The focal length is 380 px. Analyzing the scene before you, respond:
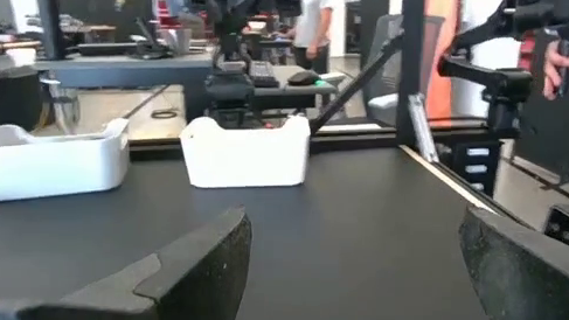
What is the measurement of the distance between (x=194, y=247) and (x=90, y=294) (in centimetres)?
2.1

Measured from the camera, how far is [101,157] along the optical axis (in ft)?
1.970

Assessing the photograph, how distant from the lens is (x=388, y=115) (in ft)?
5.054

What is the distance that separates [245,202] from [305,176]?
127 mm

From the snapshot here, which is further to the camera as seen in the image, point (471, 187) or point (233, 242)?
point (471, 187)

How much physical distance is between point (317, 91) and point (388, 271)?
2.603 ft

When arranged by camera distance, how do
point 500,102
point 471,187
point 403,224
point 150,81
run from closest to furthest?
point 403,224
point 471,187
point 500,102
point 150,81

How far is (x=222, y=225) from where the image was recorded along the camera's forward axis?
0.093m

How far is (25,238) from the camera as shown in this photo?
47.7cm

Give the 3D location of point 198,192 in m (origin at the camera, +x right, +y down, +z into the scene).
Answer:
(-0.130, 0.049, 0.592)

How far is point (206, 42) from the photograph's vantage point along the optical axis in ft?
4.266

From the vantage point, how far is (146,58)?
107.9 centimetres

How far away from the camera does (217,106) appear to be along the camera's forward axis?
71.5 cm

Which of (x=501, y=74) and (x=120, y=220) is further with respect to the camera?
(x=501, y=74)

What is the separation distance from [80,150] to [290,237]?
352 mm

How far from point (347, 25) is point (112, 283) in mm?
4546

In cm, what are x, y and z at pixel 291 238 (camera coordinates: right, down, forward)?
(0.9, 9.4, 45.5)

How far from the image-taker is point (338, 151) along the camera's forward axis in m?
0.761

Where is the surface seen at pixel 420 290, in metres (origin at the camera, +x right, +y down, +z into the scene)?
(0.132, 0.127, 0.358)

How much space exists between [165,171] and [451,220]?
1.546ft

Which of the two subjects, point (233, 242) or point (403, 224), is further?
point (403, 224)

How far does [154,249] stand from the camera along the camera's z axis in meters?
0.445

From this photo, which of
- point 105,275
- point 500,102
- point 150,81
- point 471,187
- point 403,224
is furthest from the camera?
point 150,81
